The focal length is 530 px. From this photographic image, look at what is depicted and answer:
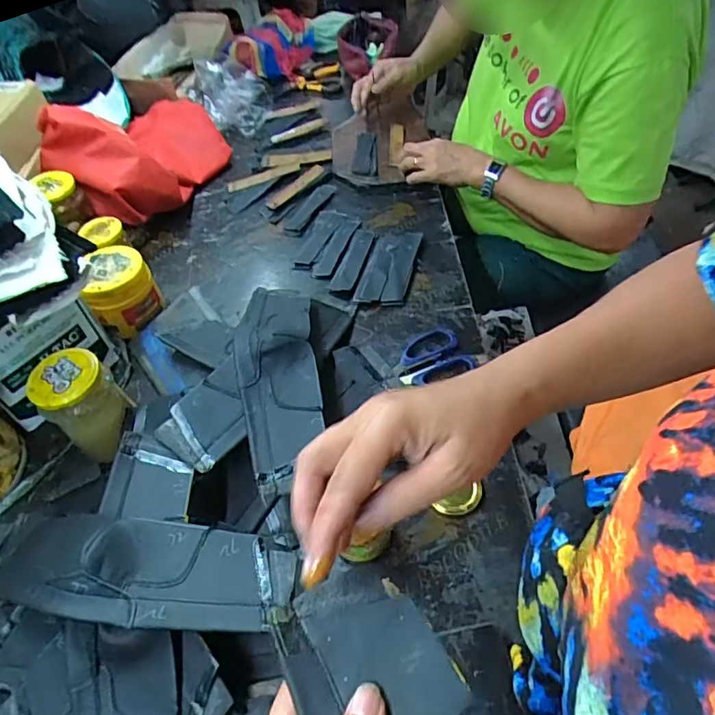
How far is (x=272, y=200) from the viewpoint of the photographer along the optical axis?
892 millimetres

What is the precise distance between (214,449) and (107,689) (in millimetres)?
212

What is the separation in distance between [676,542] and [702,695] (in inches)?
2.27

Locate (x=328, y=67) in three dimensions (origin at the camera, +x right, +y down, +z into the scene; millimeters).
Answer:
(-65, -650, 1185)

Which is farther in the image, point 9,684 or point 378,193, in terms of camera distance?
point 378,193

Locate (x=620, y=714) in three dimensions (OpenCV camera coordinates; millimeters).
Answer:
(123, 168, 248)

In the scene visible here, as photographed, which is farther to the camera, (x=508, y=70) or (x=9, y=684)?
(x=508, y=70)

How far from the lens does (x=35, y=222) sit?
0.455 m

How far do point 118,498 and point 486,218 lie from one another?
2.372 ft

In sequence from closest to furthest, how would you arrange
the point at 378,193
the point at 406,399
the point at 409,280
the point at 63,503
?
the point at 406,399 < the point at 63,503 < the point at 409,280 < the point at 378,193

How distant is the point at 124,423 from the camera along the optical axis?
0.584 meters

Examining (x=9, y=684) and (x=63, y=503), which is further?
(x=63, y=503)

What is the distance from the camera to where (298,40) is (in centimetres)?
119.6

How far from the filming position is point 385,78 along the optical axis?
0.941 meters

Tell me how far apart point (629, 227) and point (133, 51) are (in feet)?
3.291

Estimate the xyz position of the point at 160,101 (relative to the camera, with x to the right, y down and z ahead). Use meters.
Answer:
(-0.387, -0.504, 1.038)

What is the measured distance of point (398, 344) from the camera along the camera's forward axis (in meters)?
0.694

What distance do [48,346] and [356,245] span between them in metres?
0.439

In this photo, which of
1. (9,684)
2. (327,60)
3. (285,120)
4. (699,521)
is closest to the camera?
(699,521)

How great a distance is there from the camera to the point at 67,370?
21.38 inches

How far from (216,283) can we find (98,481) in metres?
0.337

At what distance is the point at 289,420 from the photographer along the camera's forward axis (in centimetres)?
55.1

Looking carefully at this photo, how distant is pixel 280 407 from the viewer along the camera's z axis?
0.561m
